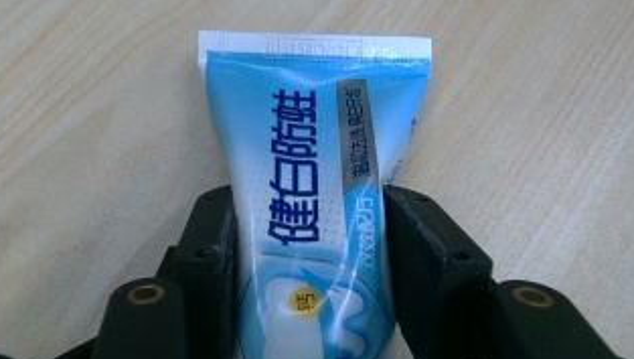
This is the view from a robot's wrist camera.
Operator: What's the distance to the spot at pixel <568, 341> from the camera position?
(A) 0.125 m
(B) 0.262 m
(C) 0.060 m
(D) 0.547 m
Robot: (C)
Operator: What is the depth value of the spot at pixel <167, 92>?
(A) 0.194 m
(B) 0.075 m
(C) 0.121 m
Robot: (C)
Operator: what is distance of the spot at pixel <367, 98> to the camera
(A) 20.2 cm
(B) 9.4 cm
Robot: (B)
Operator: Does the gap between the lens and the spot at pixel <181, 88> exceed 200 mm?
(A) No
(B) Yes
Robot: (A)
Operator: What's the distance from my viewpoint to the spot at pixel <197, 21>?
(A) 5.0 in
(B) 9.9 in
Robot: (A)
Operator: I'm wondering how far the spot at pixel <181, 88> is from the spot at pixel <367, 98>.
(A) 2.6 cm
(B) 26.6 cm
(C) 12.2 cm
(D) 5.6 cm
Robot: (D)
